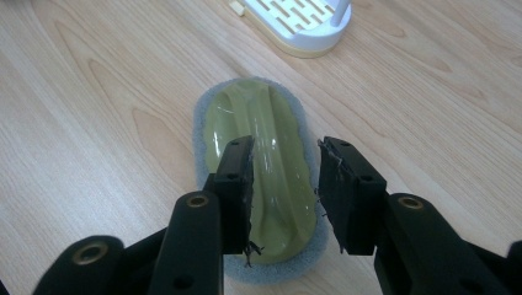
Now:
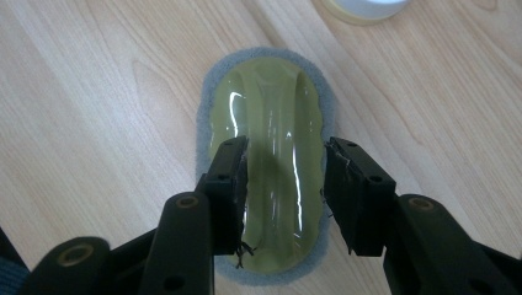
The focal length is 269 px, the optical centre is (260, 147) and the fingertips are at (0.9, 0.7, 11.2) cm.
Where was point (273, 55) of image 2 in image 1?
[248, 80]
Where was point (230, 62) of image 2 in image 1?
[214, 91]
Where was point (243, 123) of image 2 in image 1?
[233, 133]
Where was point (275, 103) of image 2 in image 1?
[257, 111]
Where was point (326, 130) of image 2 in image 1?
[302, 131]
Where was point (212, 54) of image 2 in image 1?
[198, 94]
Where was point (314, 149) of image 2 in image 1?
[296, 151]
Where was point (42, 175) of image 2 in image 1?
[49, 220]
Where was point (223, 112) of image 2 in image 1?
[214, 130]
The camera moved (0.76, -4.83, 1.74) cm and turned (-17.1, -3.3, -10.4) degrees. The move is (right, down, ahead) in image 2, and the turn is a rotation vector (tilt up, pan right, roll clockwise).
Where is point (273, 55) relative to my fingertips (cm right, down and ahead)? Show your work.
In image 1: (248, 80)
Lens distortion: small
Corrected for the turn = (248, 80) rotated by (17.1, 3.3, 10.4) degrees = (285, -15)
Shift in y = -15 − 55 = -70 px
Pixels from centre = -15 − 147 = -162 px
Depth = (focal length × move down − pixels from centre × move ahead) / shift = (269 × (-4.83) − (-162) × 1.74) / (-70) = (-1299.27 − (-281.88)) / (-70) = -1017.39 / (-70) = 14.5 cm
Right of the camera = (x − centre x) × depth / focal length = (273 − 260) × 14.5 / 269 = 0.7 cm
Down from the camera = (y − centre y) × depth / focal length = (55 − 147) × 14.5 / 269 = -5.0 cm
From the fingertips = (right, down, depth) − fingertips = (0.7, -5.0, 14.5) − (0.9, 0.7, 11.2) = (-0.2, -5.7, 3.3) cm
Is that point where the fingertips would close? no
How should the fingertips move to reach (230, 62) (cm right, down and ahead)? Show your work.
In image 1: (214, 91)
Lens distortion: small
Corrected for the turn = (214, 91) rotated by (17.1, 3.3, 10.4) degrees = (245, -7)
Shift in y = -7 − 62 = -69 px
Pixels from centre = -7 − 147 = -154 px
Depth = (focal length × move down − pixels from centre × move ahead) / shift = (269 × (-4.83) − (-154) × 1.74) / (-69) = (-1299.27 − (-267.96)) / (-69) = -1031.31 / (-69) = 14.9 cm
Right of the camera = (x − centre x) × depth / focal length = (230 − 260) × 14.9 / 269 = -1.7 cm
Down from the camera = (y − centre y) × depth / focal length = (62 − 147) × 14.9 / 269 = -4.7 cm
From the fingertips = (right, down, depth) − fingertips = (-1.7, -4.7, 14.9) − (0.9, 0.7, 11.2) = (-2.6, -5.4, 3.7) cm
Is that point where the fingertips would close? no
